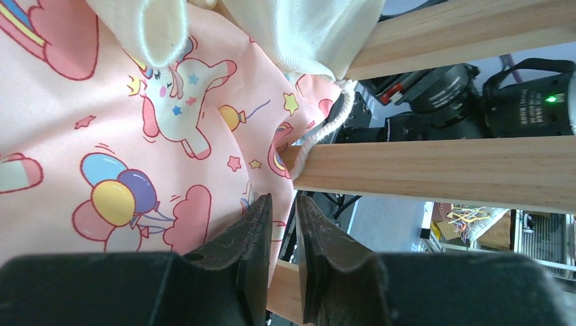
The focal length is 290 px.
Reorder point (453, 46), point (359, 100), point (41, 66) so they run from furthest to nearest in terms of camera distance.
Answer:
point (359, 100) → point (453, 46) → point (41, 66)

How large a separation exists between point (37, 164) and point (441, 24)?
168 mm

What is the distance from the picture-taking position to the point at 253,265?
0.264 ft

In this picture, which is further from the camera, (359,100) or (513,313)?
(359,100)

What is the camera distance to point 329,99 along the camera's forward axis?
177mm

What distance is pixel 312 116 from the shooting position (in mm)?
158

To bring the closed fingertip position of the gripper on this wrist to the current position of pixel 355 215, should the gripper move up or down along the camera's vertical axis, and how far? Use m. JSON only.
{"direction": "down", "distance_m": 0.071}

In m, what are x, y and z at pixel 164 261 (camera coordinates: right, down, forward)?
(-0.014, 0.011, 0.033)

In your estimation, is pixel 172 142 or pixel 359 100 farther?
pixel 359 100

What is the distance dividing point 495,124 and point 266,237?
9.73 inches

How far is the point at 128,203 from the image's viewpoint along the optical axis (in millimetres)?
98

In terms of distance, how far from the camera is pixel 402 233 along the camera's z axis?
27.81 inches

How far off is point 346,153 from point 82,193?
4.57 inches

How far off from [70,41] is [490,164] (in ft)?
0.48

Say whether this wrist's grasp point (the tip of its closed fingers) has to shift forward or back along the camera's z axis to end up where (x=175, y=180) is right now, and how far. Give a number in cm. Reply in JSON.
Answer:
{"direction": "back", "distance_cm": 3.6}

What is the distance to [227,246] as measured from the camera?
81mm

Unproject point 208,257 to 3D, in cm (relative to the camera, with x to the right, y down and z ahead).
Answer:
(-1.9, 2.2, 7.0)

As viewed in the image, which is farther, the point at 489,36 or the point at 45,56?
the point at 489,36

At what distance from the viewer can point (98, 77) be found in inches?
3.42

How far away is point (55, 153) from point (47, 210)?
16 mm

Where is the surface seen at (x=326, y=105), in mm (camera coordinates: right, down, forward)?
(22, -37, 177)

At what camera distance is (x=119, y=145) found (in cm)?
9.8

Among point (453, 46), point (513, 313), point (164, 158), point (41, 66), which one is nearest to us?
point (513, 313)

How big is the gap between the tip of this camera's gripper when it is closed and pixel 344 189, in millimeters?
31

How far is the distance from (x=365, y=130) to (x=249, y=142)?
0.36 m

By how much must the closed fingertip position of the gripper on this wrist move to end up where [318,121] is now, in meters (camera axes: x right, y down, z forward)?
(0.019, -0.044, 0.018)

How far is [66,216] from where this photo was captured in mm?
83
